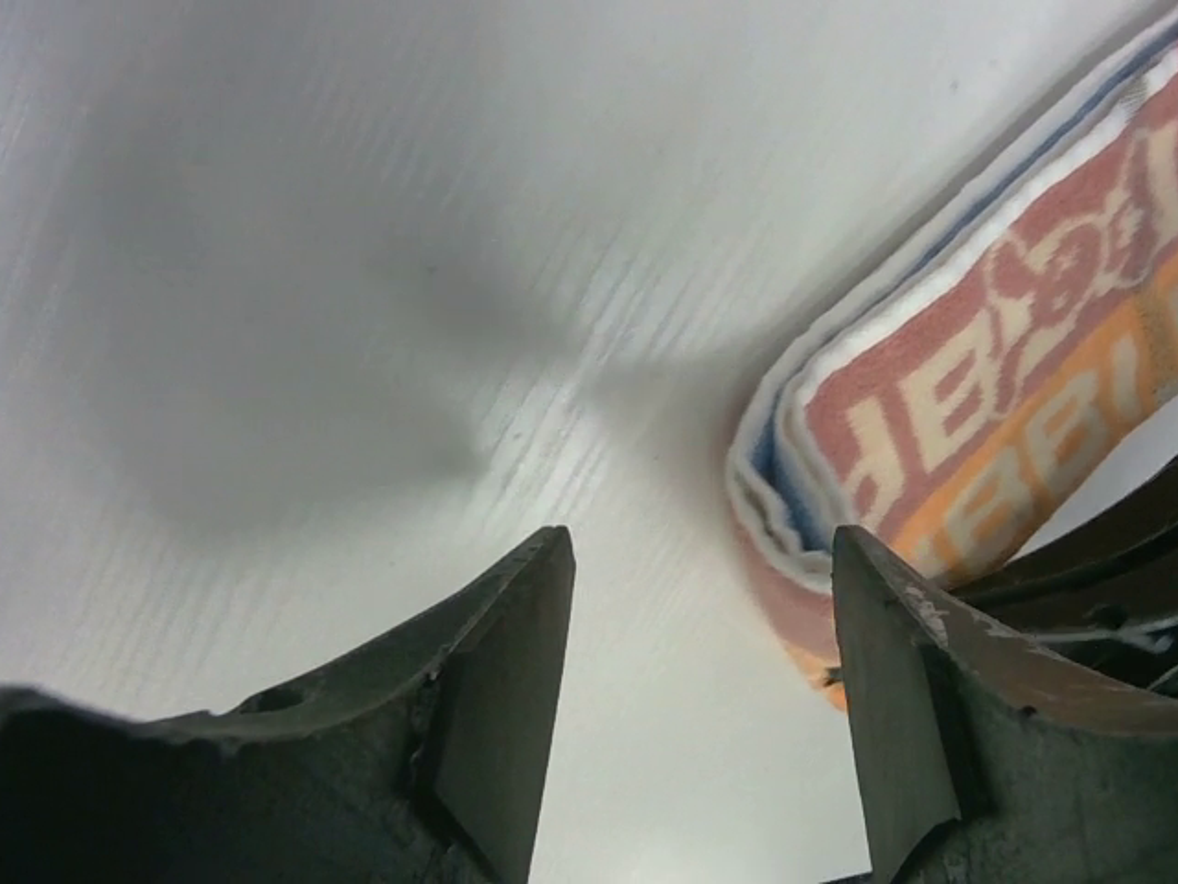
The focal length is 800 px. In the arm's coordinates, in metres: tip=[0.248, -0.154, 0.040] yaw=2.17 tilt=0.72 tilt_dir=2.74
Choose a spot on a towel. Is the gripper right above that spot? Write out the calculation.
Towel: at (1101, 267)
Going straight down, the gripper lands at: (605, 466)
Error right in the image: about 0.158 m
Error up in the image: about 0.019 m
Image right, in the arm's axes = (cos(yaw), sin(yaw)) = (cos(2.17), sin(2.17)) = (-0.564, 0.826)
Image up, in the arm's axes = (-sin(yaw), cos(yaw)) = (-0.826, -0.564)
Move = error right * image right + error up * image up = 0.158 * (-0.564, 0.826) + 0.019 * (-0.826, -0.564) = (-0.105, 0.120) m
New position = tip + move = (0.248, -0.154) + (-0.105, 0.120) = (0.143, -0.034) m
Length of the move = sqrt((-0.105)^2 + 0.120^2) = 0.159 m
Lined up (within 0.02 m)? 0.159 >= 0.02, so no
